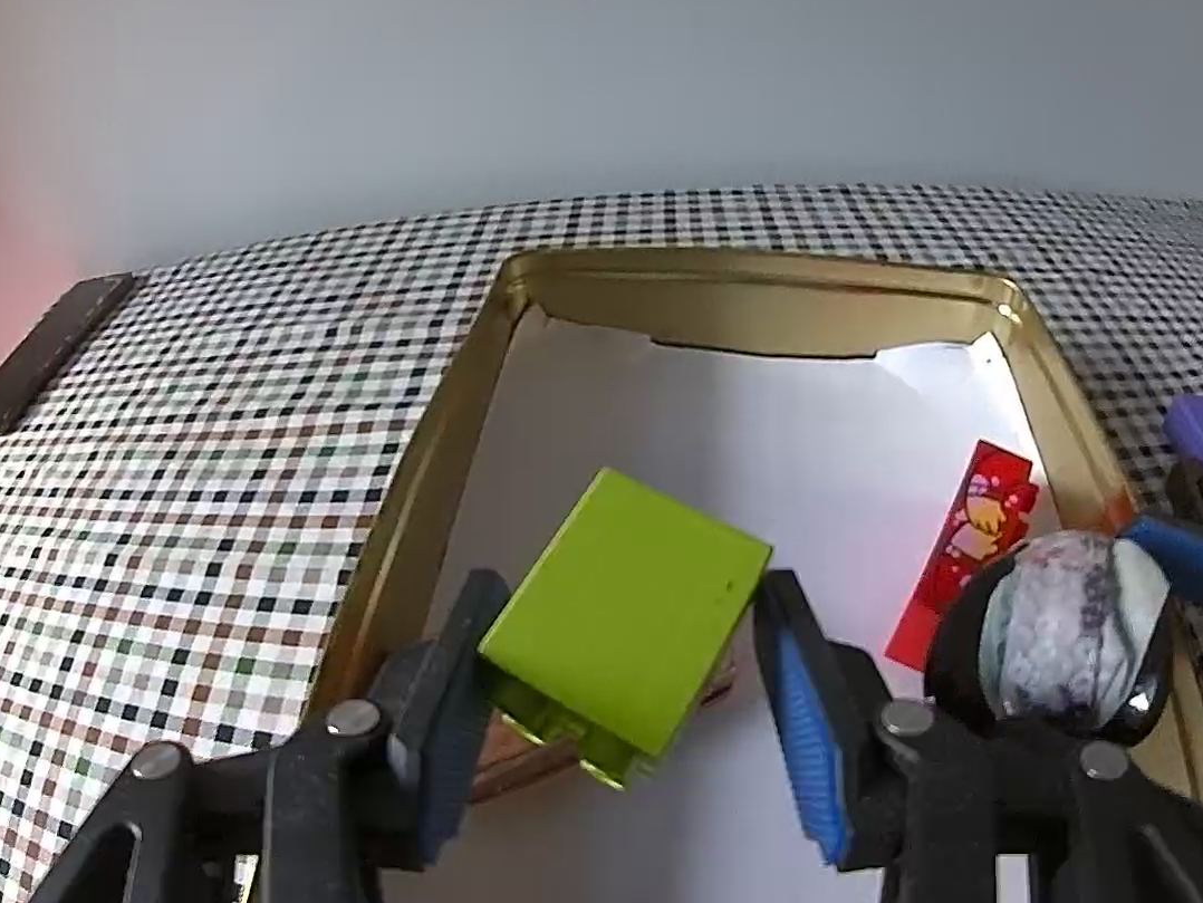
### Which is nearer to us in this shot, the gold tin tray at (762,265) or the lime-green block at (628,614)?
The lime-green block

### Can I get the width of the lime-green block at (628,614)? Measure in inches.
1.2 in

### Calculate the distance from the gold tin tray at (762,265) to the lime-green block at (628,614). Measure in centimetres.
16.3 cm

